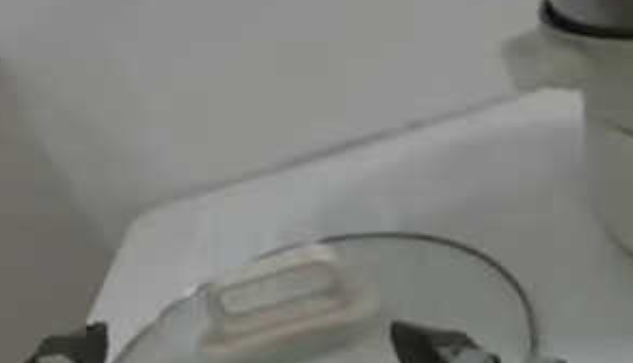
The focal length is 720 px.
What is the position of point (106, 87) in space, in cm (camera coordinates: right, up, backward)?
(-22.3, 10.0, -73.6)

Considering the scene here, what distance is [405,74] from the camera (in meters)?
0.748

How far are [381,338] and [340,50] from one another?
367 mm

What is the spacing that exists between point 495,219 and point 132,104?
1.303 ft

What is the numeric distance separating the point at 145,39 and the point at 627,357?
1.733 ft

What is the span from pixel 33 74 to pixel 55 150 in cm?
8.6

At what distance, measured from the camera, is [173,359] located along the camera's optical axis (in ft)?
1.605

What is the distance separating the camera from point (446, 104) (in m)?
0.762

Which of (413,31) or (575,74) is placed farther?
(413,31)

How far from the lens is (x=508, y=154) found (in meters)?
0.637

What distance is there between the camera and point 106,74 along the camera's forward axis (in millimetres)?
732

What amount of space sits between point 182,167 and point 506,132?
1.086 ft

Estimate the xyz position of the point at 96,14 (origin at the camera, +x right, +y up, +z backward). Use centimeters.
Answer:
(-22.7, 17.3, -70.9)

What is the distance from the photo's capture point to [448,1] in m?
0.723

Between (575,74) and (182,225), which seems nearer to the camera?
(575,74)

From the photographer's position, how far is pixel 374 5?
0.721 metres

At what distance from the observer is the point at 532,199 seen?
554 millimetres

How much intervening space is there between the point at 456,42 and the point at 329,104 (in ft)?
0.459

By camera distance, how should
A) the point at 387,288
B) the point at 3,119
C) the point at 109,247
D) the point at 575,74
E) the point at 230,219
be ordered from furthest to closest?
the point at 109,247 > the point at 3,119 > the point at 230,219 > the point at 387,288 > the point at 575,74

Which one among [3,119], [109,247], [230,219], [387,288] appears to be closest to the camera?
[387,288]

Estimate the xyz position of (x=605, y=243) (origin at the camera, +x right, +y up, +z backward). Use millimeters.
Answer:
(178, -38, -475)

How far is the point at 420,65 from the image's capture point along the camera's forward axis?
2.443 ft

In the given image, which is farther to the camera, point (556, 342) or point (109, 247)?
point (109, 247)
